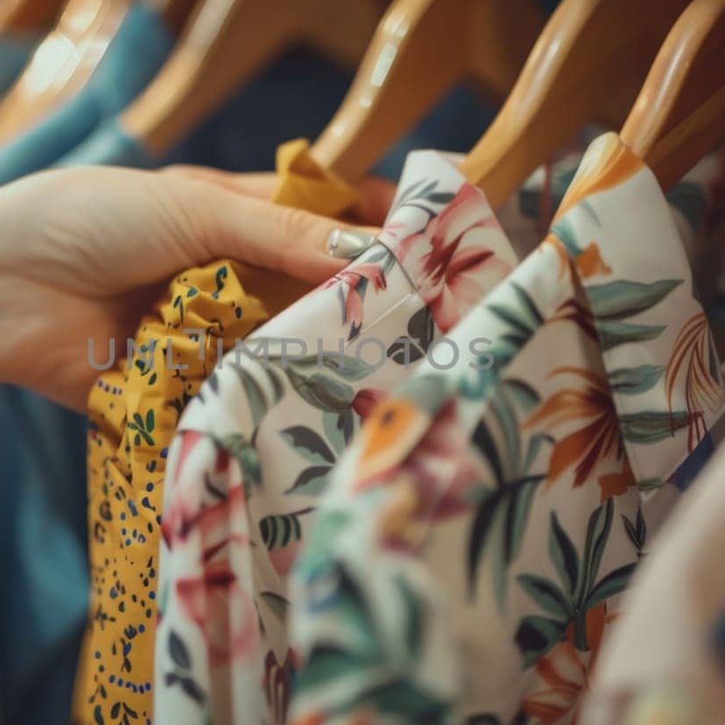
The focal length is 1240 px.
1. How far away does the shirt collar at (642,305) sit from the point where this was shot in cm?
The shirt collar at (642,305) sits about 36.5cm away.
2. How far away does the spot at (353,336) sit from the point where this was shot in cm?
The spot at (353,336) sits about 40.0cm away.
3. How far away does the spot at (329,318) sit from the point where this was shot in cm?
The spot at (329,318) sits about 39.5cm away.
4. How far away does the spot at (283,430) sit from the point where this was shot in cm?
The spot at (283,430) sits about 39.0cm away.
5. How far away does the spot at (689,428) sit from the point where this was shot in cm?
The spot at (689,428) sits about 37.5cm away.
